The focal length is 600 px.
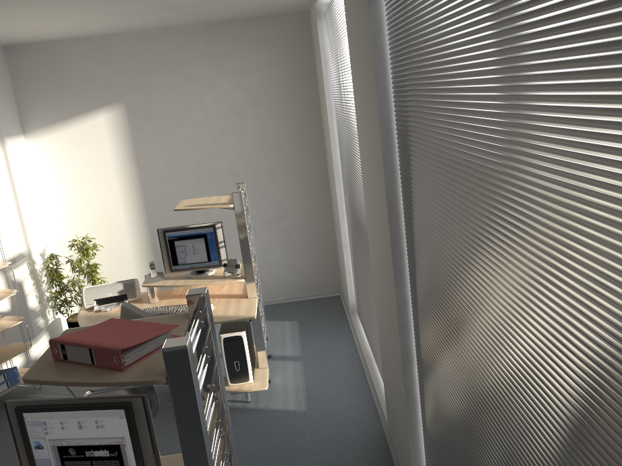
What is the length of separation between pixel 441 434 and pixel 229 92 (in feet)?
14.5

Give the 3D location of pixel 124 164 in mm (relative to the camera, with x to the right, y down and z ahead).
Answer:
(-1916, -700, 6188)

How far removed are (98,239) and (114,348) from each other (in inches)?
190

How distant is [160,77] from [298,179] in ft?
5.65

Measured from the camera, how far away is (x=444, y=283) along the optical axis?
213 cm

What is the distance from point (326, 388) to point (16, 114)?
408 cm

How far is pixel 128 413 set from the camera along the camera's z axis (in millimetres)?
2002

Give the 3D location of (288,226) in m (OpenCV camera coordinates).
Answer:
(-0.24, -0.07, 6.43)

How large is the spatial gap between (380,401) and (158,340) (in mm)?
2602

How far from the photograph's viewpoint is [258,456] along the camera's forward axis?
3.84 metres

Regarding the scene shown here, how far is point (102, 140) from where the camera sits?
6.12m

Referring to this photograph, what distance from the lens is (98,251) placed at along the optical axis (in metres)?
6.38

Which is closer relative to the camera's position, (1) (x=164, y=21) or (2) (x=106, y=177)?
(1) (x=164, y=21)

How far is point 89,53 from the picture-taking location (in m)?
5.93

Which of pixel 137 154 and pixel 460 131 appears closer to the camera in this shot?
pixel 460 131

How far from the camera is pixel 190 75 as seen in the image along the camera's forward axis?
6024 mm

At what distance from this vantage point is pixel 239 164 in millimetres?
6252

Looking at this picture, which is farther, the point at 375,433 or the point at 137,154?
the point at 137,154

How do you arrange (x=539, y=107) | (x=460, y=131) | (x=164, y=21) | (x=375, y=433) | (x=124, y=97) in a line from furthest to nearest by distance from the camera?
(x=124, y=97) > (x=164, y=21) > (x=375, y=433) > (x=460, y=131) > (x=539, y=107)

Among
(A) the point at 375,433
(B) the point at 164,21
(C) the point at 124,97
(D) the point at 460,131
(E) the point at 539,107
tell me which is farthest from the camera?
(C) the point at 124,97

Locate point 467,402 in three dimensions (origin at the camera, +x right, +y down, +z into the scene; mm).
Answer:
(533, 578, 2023)

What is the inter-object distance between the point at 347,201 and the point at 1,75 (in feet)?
11.5

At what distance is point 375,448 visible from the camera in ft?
12.3
